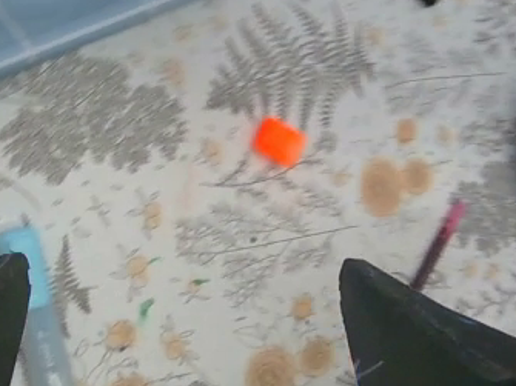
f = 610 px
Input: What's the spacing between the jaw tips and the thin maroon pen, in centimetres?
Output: Looks like 42.3cm.
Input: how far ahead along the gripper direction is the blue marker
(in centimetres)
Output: I'd say 6.9cm.
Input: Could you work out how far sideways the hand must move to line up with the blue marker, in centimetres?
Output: About 8.0cm left.
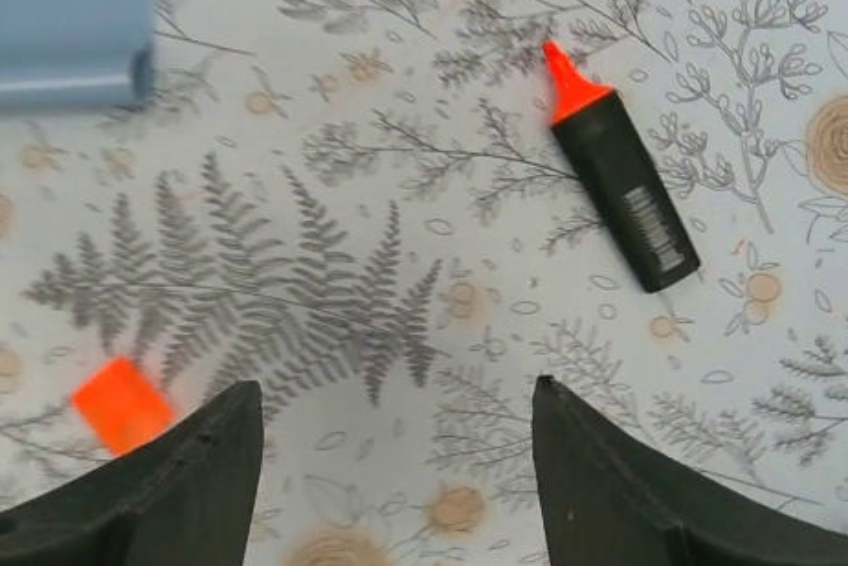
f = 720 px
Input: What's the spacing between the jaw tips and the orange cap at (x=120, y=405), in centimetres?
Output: Looks like 15.5cm.
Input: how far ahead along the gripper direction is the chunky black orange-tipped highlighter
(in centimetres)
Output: I'd say 13.4cm.
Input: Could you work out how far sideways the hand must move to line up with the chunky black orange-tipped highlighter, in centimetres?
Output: About 6.9cm right.
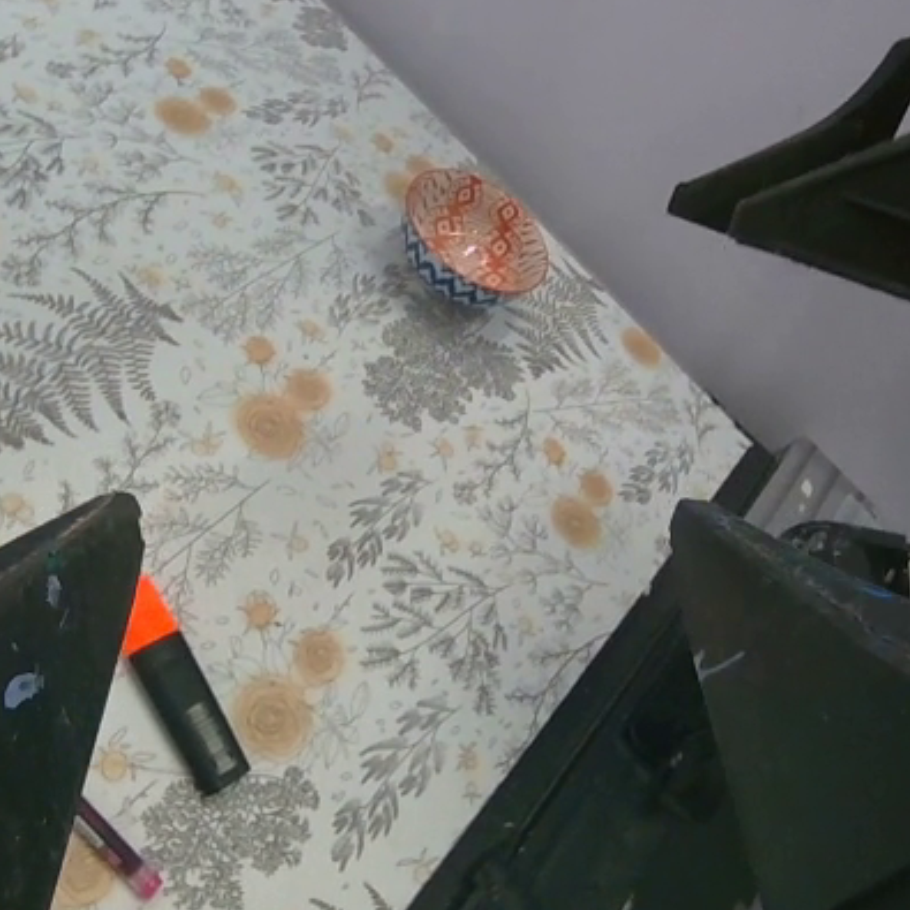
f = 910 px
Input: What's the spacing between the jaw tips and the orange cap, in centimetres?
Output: Looks like 31.0cm.
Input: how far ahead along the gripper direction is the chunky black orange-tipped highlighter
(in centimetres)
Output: I'd say 8.7cm.
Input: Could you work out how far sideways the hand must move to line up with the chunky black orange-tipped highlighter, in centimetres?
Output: About 11.0cm left.
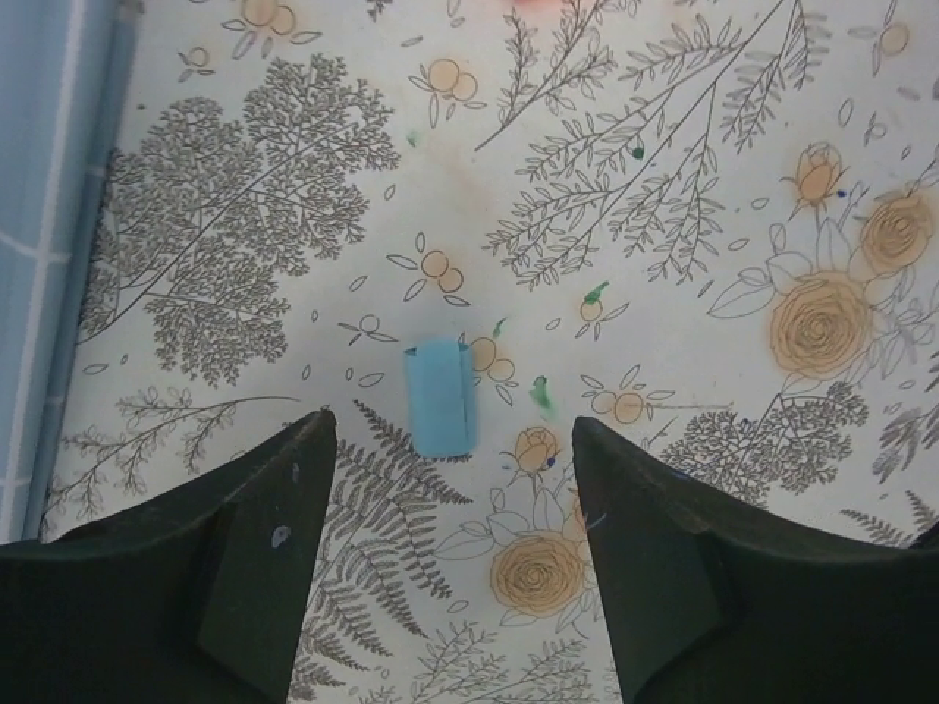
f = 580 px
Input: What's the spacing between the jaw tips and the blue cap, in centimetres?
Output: Looks like 5.2cm.
